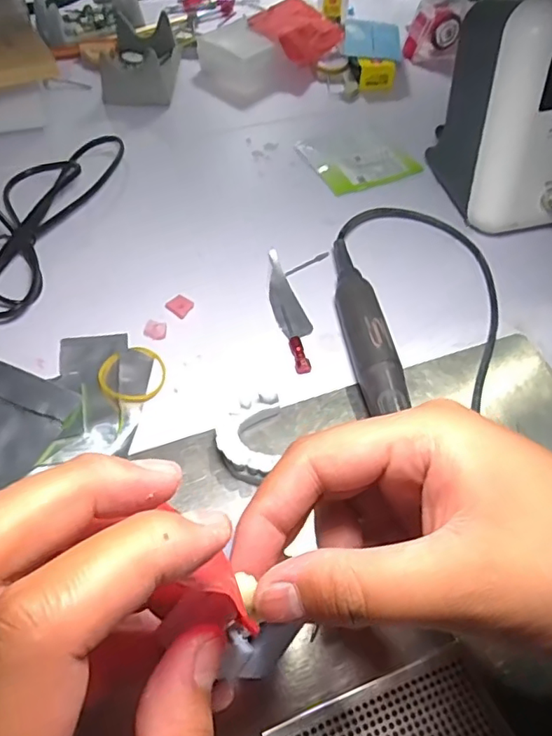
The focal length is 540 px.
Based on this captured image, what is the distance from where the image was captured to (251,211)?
43.5 centimetres

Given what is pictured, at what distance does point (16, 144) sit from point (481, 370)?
0.437m

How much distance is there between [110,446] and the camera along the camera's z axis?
306mm

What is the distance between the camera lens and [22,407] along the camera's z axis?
31.3 cm

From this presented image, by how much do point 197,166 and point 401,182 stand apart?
175 millimetres

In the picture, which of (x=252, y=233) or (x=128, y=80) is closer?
(x=252, y=233)

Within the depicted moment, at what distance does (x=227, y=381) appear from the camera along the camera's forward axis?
34.5 cm

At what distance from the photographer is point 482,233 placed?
16.41 inches

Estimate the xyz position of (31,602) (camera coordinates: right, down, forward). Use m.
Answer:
(-0.048, 0.046, 0.105)

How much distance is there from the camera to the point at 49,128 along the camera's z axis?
49.6 cm

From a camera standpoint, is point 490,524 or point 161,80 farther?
point 161,80

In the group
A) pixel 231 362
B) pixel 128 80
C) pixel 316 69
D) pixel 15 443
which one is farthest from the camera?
pixel 316 69

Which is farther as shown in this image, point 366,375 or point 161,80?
point 161,80

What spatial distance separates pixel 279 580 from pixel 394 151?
428 millimetres

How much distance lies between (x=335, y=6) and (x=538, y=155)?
1.226 feet

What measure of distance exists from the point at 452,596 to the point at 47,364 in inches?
11.07

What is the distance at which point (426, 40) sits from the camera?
582mm

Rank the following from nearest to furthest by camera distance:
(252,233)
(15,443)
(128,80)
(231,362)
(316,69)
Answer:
(15,443) → (231,362) → (252,233) → (128,80) → (316,69)

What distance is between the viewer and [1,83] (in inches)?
15.75

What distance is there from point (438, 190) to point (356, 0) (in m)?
0.432

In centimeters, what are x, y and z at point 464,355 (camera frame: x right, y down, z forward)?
(12.5, -0.8, 35.8)

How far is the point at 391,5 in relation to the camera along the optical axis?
685mm

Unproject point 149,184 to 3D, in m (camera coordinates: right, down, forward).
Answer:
(-0.105, -0.151, 0.446)
